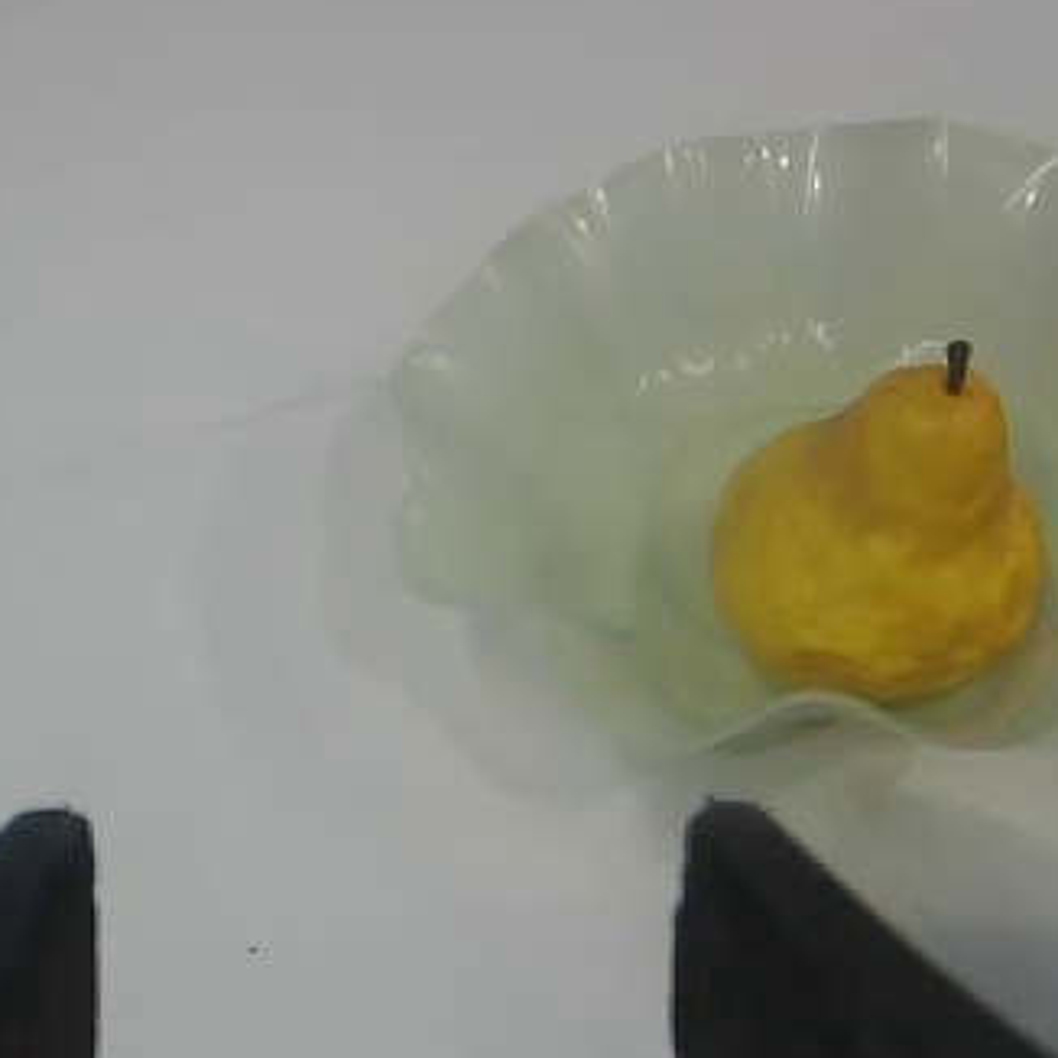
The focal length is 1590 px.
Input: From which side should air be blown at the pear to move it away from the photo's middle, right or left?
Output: Left
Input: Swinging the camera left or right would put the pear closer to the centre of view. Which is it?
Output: Right
